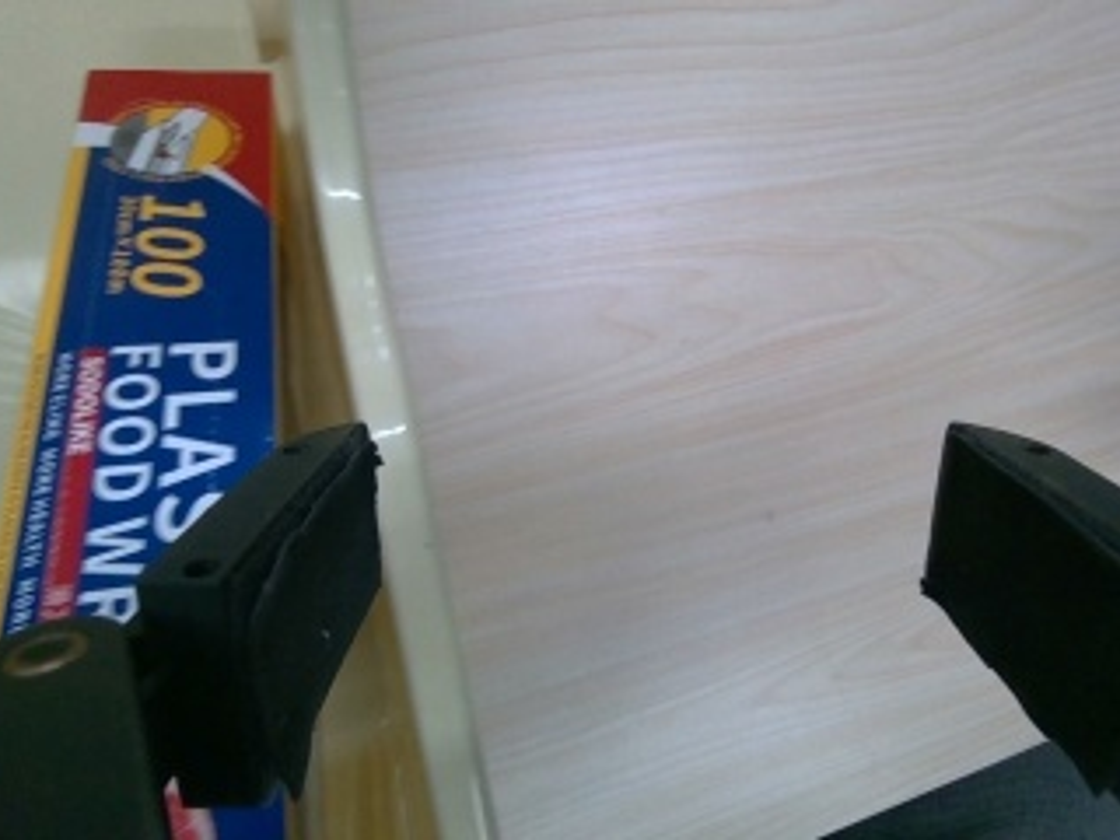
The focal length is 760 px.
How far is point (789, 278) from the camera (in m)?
0.34
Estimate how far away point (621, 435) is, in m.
0.32
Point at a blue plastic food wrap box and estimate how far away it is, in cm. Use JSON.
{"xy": [169, 369], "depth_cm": 16.6}
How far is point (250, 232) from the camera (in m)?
0.19
